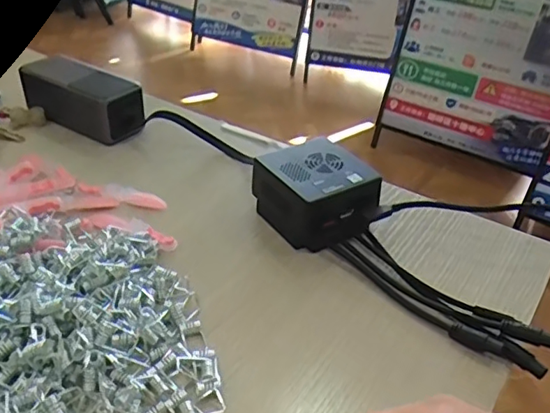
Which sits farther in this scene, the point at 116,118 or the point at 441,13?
the point at 441,13

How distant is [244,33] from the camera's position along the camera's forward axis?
268.2 cm

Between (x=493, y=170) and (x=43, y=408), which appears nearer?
(x=43, y=408)

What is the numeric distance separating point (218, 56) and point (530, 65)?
62.97 inches

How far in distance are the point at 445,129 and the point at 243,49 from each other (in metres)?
1.245

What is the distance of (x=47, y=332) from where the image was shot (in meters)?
0.323

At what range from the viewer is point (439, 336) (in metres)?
0.354

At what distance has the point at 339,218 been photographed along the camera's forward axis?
41.2cm

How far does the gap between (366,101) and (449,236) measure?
2.136 metres

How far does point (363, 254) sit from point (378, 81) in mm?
2086

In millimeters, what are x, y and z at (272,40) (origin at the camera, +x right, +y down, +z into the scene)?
(-11, -780, 2585)

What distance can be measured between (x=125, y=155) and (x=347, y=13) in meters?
2.107

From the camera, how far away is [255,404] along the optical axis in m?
0.309

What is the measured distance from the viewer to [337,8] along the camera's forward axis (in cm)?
244.2

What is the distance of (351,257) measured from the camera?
1.322 ft

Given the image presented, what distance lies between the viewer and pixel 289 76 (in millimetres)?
2535

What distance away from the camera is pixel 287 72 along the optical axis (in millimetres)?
2532

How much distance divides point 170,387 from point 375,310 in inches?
5.85

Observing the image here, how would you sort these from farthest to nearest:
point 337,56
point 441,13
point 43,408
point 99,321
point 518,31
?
1. point 337,56
2. point 441,13
3. point 518,31
4. point 99,321
5. point 43,408

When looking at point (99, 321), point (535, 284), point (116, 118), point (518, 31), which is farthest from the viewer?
point (518, 31)

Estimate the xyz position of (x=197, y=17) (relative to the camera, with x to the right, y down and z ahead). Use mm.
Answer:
(-398, -965, 2808)

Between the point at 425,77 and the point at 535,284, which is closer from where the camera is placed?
the point at 535,284

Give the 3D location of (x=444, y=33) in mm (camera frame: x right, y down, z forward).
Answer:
(568, -582, 1845)
